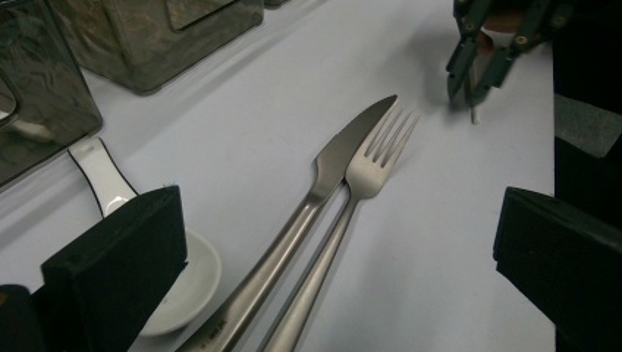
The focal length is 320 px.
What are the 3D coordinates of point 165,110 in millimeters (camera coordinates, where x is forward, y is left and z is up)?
(211, 97, 43)

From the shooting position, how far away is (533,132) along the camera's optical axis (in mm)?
235

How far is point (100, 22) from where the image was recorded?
7.29 inches

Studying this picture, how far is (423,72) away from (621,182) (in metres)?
0.23

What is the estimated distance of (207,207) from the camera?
0.547ft

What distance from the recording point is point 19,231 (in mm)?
149

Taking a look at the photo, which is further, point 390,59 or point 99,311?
point 390,59

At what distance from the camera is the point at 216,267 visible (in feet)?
0.43

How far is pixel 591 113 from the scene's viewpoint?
4.003 feet

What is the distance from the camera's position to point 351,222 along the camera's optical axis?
170 millimetres

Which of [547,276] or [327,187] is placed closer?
[547,276]

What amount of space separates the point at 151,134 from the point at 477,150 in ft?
0.70

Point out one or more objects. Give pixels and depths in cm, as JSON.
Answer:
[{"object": "knife", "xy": [345, 150], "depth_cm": 19.8}]

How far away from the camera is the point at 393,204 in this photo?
18.0 centimetres

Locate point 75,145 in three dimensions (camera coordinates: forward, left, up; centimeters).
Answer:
(17.6, 13.2, 1.7)

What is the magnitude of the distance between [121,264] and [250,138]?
145 mm

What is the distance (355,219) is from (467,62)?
13.8 cm

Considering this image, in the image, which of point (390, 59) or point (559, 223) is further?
point (390, 59)
